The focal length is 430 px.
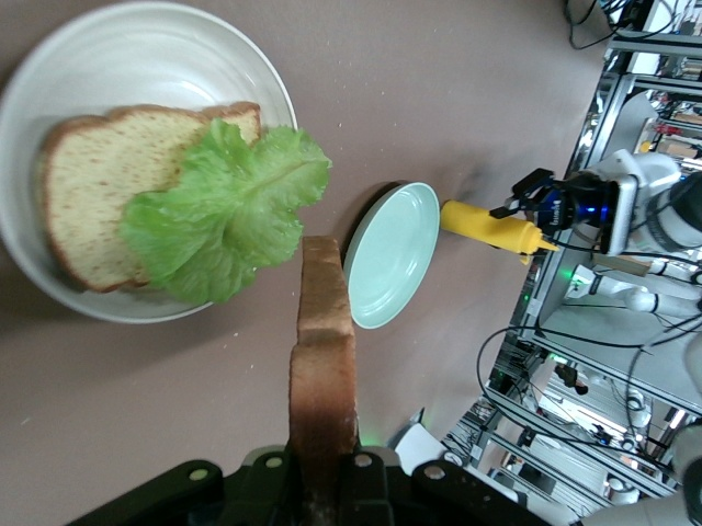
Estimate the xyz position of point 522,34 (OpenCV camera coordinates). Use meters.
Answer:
(0.273, -0.379, 0.684)

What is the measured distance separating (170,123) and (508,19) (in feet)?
1.86

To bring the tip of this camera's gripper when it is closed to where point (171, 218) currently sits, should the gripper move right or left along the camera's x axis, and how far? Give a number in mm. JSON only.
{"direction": "left", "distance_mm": 106}

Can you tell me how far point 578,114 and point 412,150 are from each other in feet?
3.03

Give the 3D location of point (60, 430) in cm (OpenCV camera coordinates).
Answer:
(-20.9, 11.6, 30.0)

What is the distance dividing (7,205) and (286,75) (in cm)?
21.7

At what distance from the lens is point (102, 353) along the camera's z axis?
0.30 meters

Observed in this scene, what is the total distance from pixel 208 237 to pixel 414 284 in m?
0.40

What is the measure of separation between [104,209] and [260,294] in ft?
0.61

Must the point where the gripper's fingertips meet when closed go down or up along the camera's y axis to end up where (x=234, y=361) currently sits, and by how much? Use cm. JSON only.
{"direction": "down", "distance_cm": 3.0}

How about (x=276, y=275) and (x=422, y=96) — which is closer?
(x=276, y=275)

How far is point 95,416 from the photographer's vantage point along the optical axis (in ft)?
1.05

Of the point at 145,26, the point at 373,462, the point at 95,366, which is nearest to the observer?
the point at 373,462

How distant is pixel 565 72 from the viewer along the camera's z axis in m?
0.95

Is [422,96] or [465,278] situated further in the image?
[465,278]

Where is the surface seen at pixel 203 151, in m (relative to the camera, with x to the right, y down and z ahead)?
(-0.097, -0.074, 0.271)

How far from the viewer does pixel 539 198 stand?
1.918 ft

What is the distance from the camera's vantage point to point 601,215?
23.36 inches

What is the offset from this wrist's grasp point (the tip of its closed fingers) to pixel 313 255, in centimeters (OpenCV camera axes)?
(-0.8, -6.8, 2.7)

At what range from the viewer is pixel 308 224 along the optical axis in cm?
43.5

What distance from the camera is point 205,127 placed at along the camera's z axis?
28.0cm

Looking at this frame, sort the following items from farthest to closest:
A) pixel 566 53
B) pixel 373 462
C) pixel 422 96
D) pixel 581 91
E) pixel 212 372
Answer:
pixel 581 91
pixel 566 53
pixel 422 96
pixel 212 372
pixel 373 462

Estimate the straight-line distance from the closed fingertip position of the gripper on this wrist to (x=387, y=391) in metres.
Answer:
0.66

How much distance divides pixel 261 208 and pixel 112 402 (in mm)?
189

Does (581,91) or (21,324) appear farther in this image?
(581,91)

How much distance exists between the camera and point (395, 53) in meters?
0.44

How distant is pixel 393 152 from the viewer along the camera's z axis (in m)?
0.51
